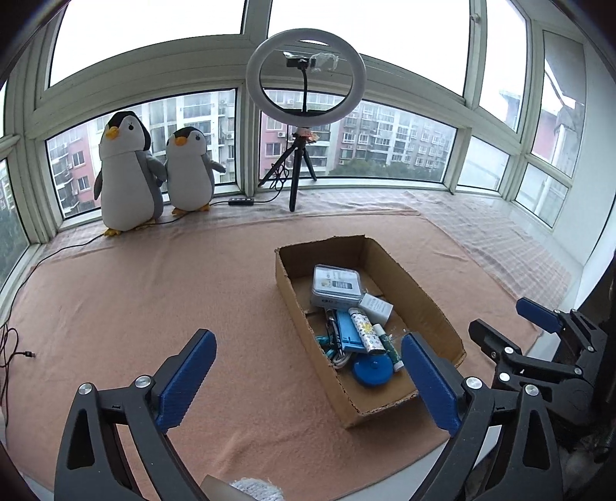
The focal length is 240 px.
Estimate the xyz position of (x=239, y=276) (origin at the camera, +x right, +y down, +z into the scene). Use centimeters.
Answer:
(-11.8, 2.3, 38.8)

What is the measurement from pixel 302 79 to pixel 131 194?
0.506m

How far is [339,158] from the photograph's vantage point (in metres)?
0.749

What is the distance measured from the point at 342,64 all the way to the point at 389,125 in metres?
0.337

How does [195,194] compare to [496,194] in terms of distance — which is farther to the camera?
[496,194]

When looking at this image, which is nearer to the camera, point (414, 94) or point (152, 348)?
point (152, 348)

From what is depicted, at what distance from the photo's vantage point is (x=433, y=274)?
440 mm

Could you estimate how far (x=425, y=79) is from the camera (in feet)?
1.985

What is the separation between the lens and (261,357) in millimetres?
277

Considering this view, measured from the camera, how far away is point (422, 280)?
1.387ft

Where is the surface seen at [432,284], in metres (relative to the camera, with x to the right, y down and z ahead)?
(0.238, 0.043, 0.415)

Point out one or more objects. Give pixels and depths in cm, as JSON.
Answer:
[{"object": "grey tin", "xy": [336, 286], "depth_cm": 32.3}, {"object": "blue round disc", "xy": [372, 370], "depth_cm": 25.2}, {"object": "white adapter", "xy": [377, 307], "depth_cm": 32.5}, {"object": "patterned lighter", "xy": [367, 335], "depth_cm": 26.4}, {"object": "open cardboard box", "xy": [419, 297], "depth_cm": 31.1}, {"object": "tripod", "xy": [304, 115], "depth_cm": 48.0}]

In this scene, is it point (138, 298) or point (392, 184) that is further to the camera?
point (392, 184)

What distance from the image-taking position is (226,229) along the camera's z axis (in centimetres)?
50.0

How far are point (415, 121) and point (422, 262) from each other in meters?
0.626

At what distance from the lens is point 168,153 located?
445 mm

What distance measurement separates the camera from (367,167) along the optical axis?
31.63 inches

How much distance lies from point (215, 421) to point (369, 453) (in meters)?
0.171
